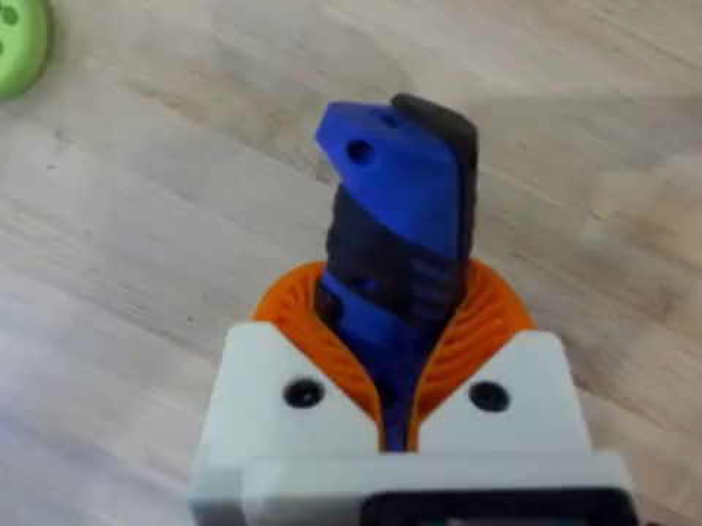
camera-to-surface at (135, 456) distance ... 37 cm.
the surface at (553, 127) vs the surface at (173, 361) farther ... The surface at (173, 361).
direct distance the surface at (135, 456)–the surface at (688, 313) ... 37 cm.
